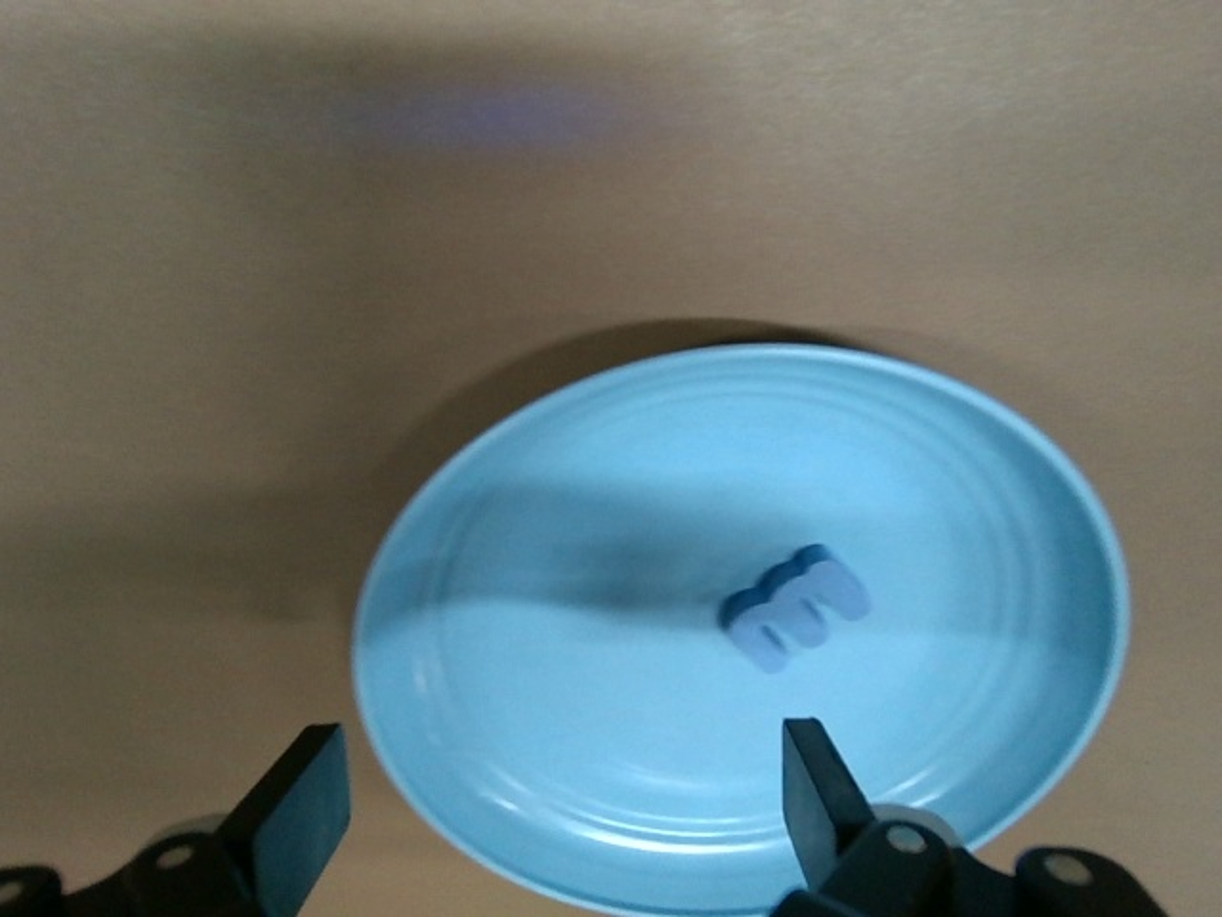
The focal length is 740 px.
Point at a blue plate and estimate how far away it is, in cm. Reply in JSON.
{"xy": [575, 575], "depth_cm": 19.7}
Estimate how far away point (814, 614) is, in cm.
19.6
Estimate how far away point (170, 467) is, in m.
0.188
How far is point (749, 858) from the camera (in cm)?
23.5
